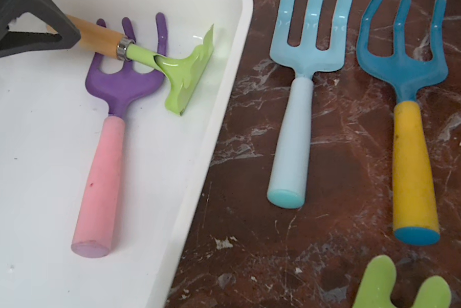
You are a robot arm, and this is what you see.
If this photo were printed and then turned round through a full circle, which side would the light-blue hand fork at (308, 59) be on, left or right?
right
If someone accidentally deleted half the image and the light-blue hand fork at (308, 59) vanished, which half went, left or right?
right
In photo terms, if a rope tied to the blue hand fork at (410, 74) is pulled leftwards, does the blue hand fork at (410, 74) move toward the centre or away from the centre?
toward the centre
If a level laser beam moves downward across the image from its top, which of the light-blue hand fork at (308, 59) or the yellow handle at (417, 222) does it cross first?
the light-blue hand fork
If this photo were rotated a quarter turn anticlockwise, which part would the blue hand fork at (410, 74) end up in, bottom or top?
top
